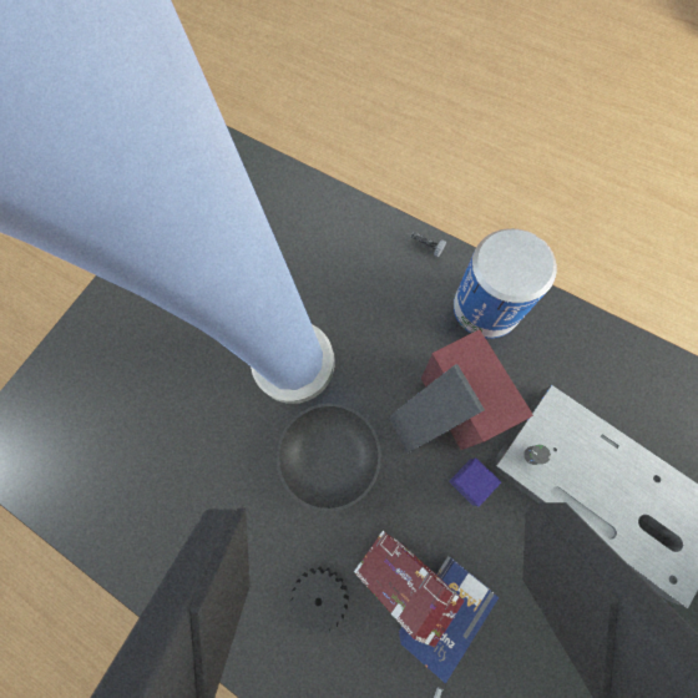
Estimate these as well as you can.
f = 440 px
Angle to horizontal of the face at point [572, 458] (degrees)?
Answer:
0
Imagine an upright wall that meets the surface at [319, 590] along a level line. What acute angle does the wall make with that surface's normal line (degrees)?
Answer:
0
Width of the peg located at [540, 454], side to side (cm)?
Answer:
1.7
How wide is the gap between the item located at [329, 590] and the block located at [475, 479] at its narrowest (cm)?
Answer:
14.0
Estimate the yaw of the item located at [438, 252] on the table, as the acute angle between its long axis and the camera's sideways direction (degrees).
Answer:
32
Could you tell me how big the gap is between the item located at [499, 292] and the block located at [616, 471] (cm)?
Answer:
7.0
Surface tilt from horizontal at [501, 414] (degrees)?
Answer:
0
